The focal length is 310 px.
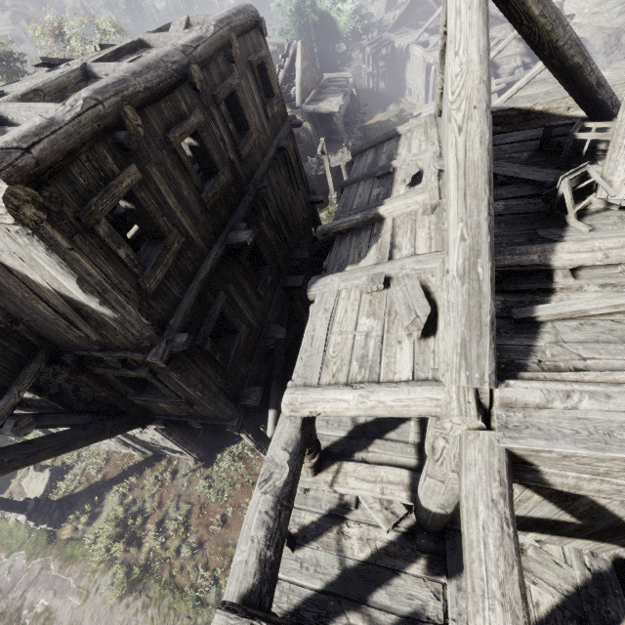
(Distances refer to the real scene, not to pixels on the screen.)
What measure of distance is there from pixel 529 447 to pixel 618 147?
14.9 ft

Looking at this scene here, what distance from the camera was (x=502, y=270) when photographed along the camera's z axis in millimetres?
4195

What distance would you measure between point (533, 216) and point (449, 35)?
2.70 m

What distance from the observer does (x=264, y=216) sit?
866 centimetres

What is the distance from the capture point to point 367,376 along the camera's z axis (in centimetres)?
407

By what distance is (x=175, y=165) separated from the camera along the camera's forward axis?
18.4ft

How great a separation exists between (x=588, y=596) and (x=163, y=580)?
8.70m

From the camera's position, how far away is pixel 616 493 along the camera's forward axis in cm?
283

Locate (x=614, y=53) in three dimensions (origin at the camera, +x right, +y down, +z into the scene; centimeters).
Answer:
(2847, -2442, 2944)

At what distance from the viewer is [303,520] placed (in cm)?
570

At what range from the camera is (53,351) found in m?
5.47

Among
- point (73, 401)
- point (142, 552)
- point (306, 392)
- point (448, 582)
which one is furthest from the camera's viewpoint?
point (142, 552)

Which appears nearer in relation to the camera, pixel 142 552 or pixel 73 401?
pixel 73 401

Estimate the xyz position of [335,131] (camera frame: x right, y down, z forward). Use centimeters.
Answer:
(189, -1492, 2573)

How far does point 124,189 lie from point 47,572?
35.4 feet

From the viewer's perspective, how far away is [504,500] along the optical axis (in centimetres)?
263

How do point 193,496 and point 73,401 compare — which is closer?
point 73,401

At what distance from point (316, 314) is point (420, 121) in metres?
7.15

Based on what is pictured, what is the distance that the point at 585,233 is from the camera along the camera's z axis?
4.23 meters

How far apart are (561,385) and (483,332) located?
86 cm

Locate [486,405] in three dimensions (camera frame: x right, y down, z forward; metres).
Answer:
(1.76, 0.94, 3.16)

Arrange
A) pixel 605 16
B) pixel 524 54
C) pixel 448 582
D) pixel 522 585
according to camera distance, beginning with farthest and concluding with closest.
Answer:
pixel 605 16 > pixel 524 54 > pixel 448 582 > pixel 522 585

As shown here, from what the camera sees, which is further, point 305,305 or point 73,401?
point 305,305
